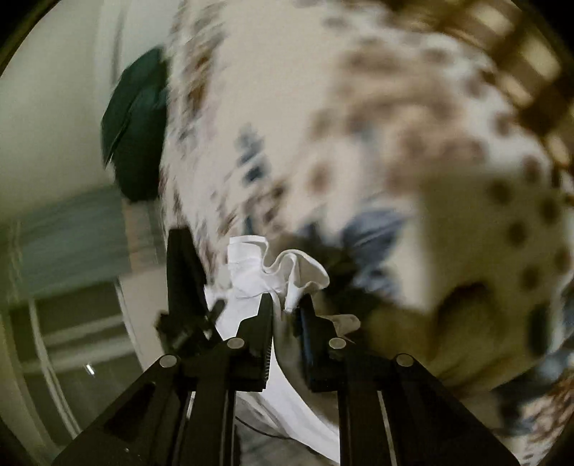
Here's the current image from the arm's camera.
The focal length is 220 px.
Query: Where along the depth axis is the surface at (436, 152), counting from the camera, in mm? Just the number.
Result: 76
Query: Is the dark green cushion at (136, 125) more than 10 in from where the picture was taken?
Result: yes
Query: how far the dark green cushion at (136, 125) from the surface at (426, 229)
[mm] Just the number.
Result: 1140
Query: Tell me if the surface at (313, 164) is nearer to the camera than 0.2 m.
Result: yes
